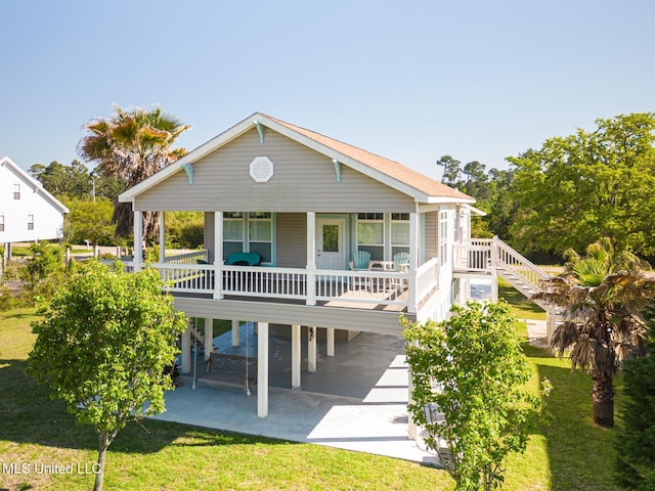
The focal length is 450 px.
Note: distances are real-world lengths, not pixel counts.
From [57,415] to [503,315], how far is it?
1163 centimetres

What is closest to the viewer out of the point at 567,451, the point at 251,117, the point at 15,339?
the point at 567,451

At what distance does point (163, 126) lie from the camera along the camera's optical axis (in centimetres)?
1975

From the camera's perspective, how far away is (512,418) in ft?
19.1

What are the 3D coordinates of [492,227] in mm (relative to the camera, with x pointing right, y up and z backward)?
(16954, 1837, -45844)

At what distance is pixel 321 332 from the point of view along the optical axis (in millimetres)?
19422

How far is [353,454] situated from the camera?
32.3 ft

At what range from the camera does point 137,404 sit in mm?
7973

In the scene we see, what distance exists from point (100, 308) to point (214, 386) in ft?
24.1

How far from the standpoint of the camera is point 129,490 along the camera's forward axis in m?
8.30

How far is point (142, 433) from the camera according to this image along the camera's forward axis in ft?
35.4

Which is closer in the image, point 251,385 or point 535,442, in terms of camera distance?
point 535,442

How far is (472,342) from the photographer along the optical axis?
586 cm

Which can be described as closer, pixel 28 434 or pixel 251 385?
pixel 28 434

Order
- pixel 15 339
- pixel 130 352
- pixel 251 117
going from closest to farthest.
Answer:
pixel 130 352
pixel 251 117
pixel 15 339

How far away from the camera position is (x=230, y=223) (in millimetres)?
16375

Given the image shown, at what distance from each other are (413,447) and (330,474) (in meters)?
2.25

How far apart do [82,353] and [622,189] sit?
1062 inches

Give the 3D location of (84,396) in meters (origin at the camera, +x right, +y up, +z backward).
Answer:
(-4.22, -2.62, -7.76)

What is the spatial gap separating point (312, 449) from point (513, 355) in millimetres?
5935

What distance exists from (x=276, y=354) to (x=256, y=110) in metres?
9.65

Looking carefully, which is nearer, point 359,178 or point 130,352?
point 130,352

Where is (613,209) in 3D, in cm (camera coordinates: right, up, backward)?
(1535, 195, -2398)
